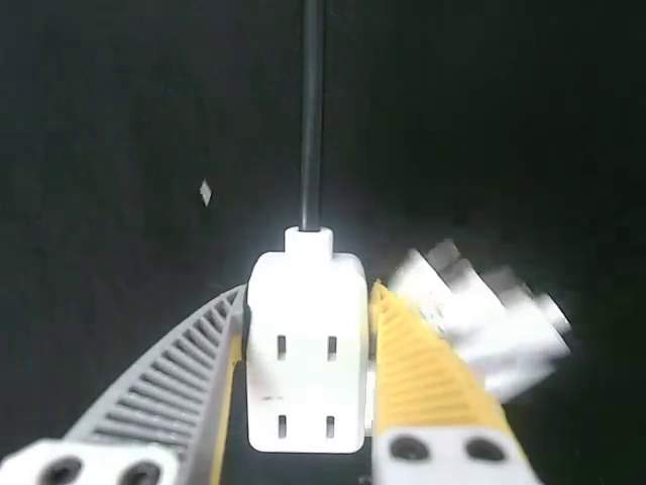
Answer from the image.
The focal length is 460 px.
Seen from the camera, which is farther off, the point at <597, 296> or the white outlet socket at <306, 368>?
point at <597, 296>
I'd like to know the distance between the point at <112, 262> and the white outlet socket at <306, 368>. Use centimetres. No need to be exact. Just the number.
13
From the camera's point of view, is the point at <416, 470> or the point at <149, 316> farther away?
point at <149, 316>
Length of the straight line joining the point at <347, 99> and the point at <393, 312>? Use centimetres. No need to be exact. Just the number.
11
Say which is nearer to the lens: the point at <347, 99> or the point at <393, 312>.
point at <393, 312>
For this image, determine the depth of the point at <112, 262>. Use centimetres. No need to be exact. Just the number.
21
